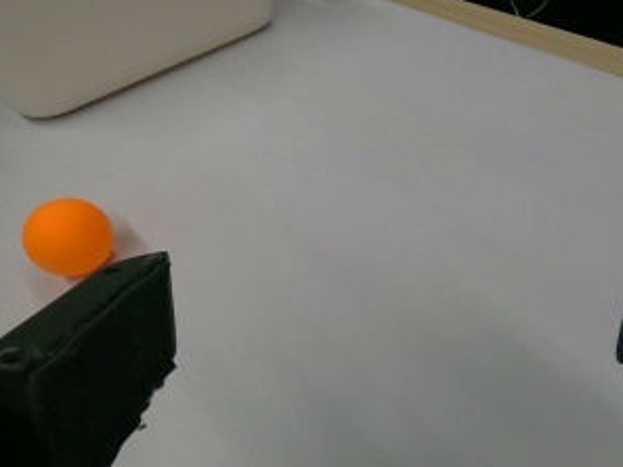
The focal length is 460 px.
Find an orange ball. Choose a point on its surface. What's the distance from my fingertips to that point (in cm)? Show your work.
Where the fingertips would meet: at (385, 258), depth ≈ 11.2 cm
Orange ball: at (68, 227), depth ≈ 22.0 cm
Forward = object depth − fingertip depth = 22.0 − 11.2 = 10.8 cm
Right of the fingertips ≈ -14.5 cm
Down from the fingertips ≈ -0.9 cm
Distance = √(forward² + right² + down²) = √(10.8² + (-14.5)² + (-0.9)²) = 18.1 cm
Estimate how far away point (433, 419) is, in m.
0.179
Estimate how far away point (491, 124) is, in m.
0.308
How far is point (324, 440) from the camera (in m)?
0.176
